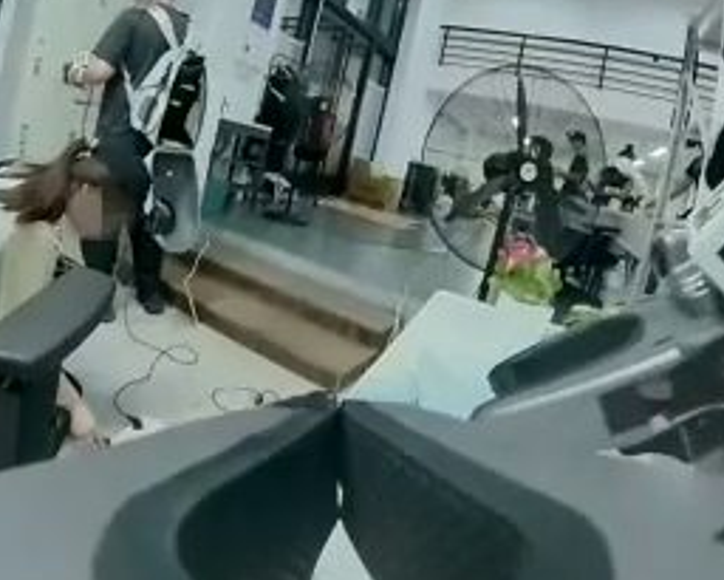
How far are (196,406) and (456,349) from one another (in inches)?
47.55

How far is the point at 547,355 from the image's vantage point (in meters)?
0.246

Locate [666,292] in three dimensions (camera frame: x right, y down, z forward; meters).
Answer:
(0.158, 0.007, 0.201)

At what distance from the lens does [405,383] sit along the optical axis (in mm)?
453

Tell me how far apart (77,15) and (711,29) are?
121.91 inches

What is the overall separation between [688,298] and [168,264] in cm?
251.0

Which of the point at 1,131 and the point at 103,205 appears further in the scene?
the point at 1,131

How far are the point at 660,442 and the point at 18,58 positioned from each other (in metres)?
2.684

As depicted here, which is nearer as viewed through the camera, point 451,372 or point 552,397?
point 552,397

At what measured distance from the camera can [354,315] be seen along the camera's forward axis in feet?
7.156

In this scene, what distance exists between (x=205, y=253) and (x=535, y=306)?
2.211 metres

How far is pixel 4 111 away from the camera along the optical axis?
1702 mm

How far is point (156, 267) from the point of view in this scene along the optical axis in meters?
2.047

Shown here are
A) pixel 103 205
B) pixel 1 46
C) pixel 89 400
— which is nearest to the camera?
pixel 103 205

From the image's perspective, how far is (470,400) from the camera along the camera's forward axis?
449 millimetres

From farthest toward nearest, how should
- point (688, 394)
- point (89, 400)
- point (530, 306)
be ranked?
point (89, 400) → point (530, 306) → point (688, 394)

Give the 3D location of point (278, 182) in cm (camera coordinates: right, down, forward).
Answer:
(-84.3, -107.3, 413.9)

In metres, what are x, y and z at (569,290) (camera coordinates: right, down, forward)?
(1.495, 0.037, 2.964)

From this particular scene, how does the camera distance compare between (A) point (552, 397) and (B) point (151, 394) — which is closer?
(A) point (552, 397)

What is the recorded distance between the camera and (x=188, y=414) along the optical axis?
142.4cm

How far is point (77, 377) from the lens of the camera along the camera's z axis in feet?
4.498

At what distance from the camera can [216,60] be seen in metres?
3.015

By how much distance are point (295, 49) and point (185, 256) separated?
3060mm
